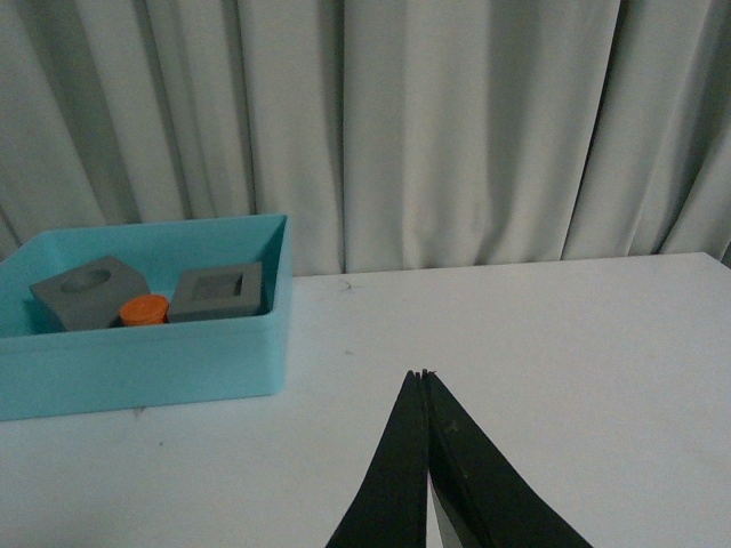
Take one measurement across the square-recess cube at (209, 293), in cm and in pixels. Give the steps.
True size ≈ 9.0 cm
Opposite edges: (172, 297), (261, 288)
Size in pixels = √((261 − 172)² + (297 − 288)²) = 89 px
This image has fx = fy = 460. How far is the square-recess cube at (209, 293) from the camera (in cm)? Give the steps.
Distance = focal length × true size / size in pixels = 460 × 9.0 / 89 = 46.5 cm
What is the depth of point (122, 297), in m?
0.48
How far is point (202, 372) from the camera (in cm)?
42.7
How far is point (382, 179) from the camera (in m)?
0.58
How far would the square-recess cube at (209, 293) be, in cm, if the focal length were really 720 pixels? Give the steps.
Distance = focal length × true size / size in pixels = 720 × 9.0 / 89 = 72.8 cm
